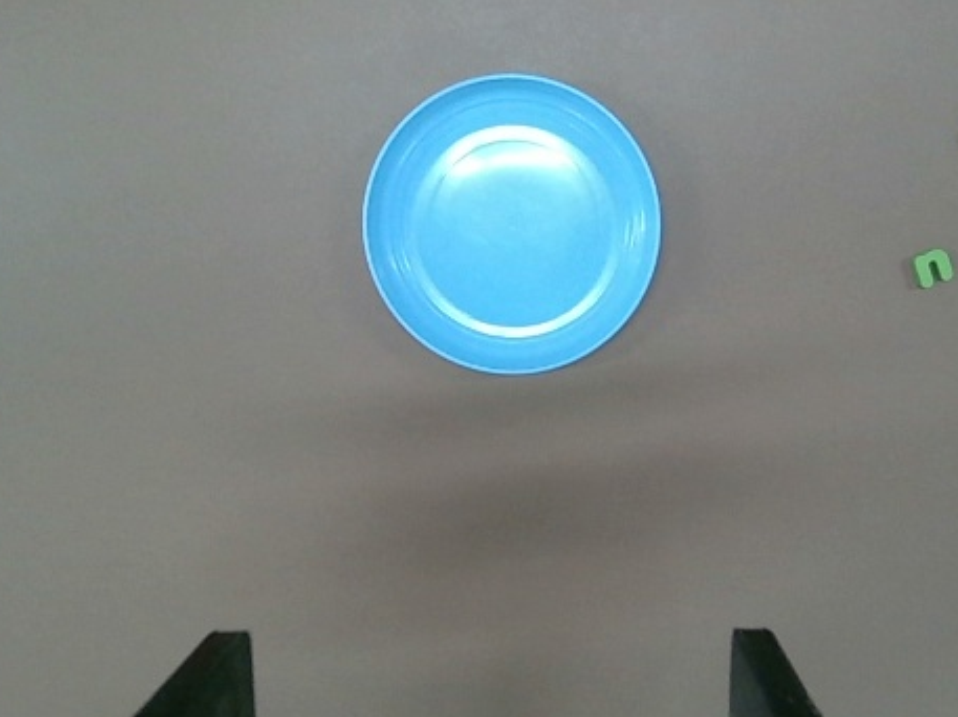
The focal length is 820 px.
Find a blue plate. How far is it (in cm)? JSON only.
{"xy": [512, 204], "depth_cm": 55.3}
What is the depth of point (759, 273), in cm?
56.8
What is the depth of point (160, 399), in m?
0.582
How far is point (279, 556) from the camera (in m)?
0.602
